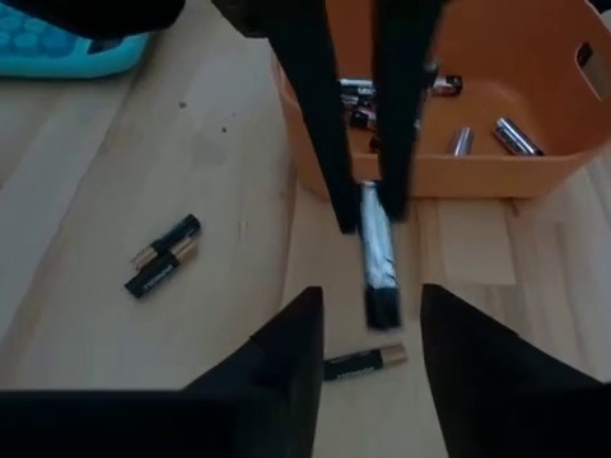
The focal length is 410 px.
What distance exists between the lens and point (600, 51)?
24.8 cm

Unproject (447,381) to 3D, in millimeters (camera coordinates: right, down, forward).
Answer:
(28, 30, 81)

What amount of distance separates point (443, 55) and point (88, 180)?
27.1cm

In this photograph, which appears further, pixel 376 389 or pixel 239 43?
pixel 239 43

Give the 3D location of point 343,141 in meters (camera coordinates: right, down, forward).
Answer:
(0.010, -0.024, 0.113)

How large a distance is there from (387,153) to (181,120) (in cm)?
22.9

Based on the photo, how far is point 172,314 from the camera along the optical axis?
22.2 cm

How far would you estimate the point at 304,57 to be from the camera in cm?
10.6

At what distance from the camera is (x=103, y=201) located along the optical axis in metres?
0.261

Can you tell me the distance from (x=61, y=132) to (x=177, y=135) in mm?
80

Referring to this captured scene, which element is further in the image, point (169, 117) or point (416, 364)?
point (169, 117)

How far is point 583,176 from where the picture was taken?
284 mm

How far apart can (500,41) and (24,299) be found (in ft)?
1.164

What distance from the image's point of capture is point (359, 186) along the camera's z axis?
121 millimetres

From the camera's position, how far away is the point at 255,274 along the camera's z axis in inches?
9.31

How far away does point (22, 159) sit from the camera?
0.279m

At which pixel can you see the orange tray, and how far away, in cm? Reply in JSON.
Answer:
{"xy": [486, 140], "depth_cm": 29.6}

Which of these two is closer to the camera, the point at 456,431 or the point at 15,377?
the point at 456,431
